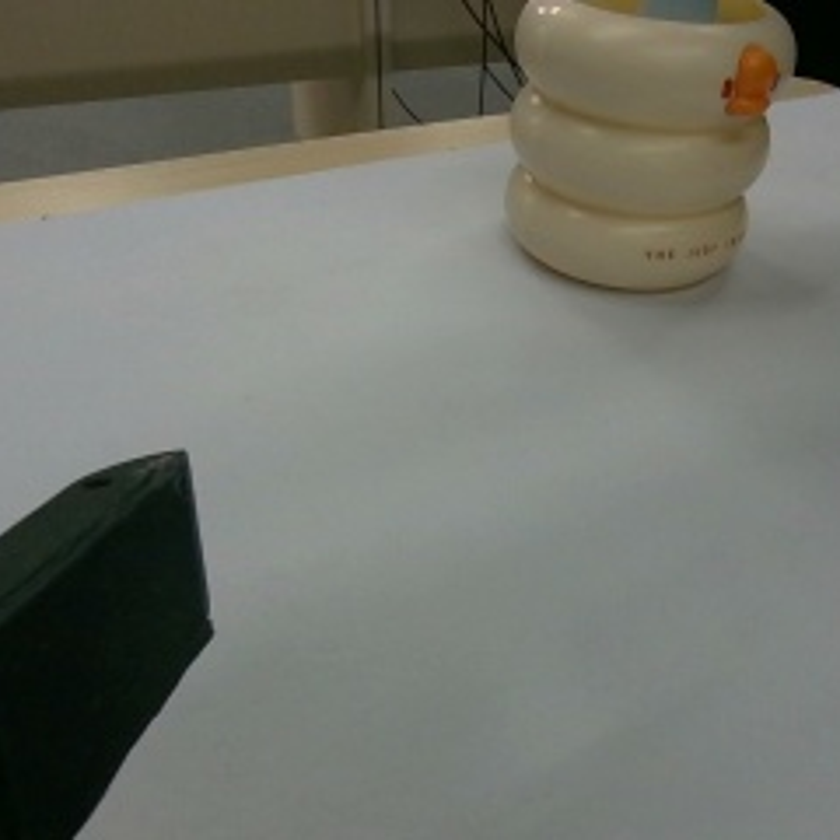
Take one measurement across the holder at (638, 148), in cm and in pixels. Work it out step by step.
Physical size: about 9.5 cm
Opposite edges: (516, 145), (768, 145)
Size in the image = 768 - 516 = 252 px
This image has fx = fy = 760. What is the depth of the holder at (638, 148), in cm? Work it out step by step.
Distance from the camera = focal length * physical size / size in the image = 760 * 9.5 / 252 = 28.7 cm
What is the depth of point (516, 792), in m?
0.157
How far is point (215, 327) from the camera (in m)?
0.276
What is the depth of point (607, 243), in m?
0.291
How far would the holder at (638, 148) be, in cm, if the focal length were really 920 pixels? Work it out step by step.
Distance from the camera = focal length * physical size / size in the image = 920 * 9.5 / 252 = 34.7 cm
